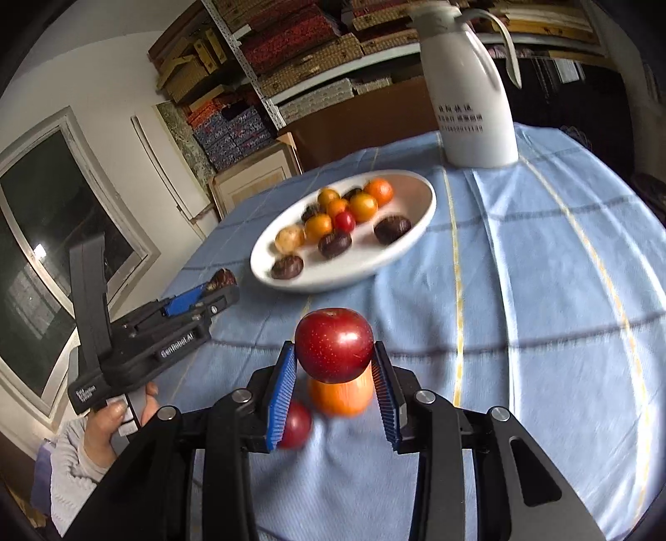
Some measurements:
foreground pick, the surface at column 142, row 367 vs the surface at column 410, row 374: The surface at column 410, row 374
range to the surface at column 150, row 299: 1.113 m
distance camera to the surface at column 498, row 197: 0.270 m
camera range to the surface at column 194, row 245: 1.396 m
